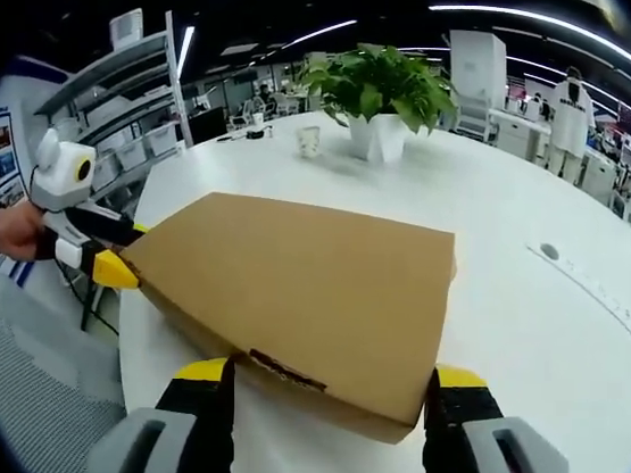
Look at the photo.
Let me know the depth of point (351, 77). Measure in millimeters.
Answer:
455 millimeters.
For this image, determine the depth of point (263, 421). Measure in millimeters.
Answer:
152 millimeters.
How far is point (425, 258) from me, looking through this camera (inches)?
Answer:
5.5 inches.
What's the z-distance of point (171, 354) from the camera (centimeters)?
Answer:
20.9 centimeters.
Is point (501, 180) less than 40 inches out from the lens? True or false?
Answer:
True.
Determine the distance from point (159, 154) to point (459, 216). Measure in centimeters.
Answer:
221.8 centimeters.
